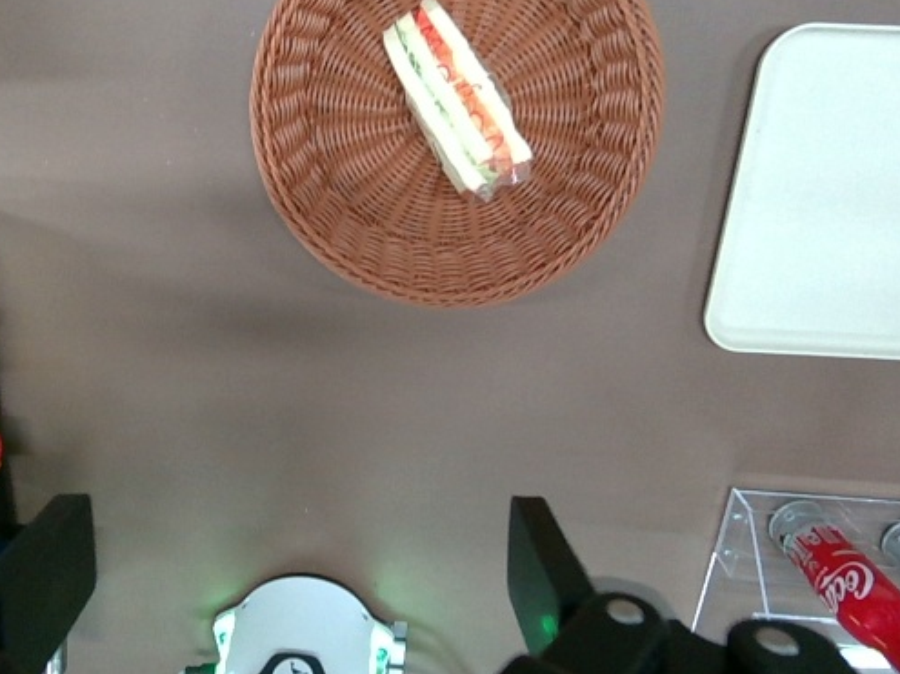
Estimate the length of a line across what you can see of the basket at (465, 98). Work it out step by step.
True size ≈ 28.9 cm
Edge pixels: (251, 98), (662, 98)
Apparent size = 662 - 251 = 411 px
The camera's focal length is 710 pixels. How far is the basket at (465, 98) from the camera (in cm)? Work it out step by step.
Distance from the camera = focal length · true size / apparent size = 710 · 28.9 / 411 = 49.9 cm
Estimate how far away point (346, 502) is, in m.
0.689
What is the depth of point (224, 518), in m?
0.703
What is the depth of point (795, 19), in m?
0.521
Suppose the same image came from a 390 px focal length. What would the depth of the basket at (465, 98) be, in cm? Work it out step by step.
Distance from the camera = focal length · true size / apparent size = 390 · 28.9 / 411 = 27.4 cm
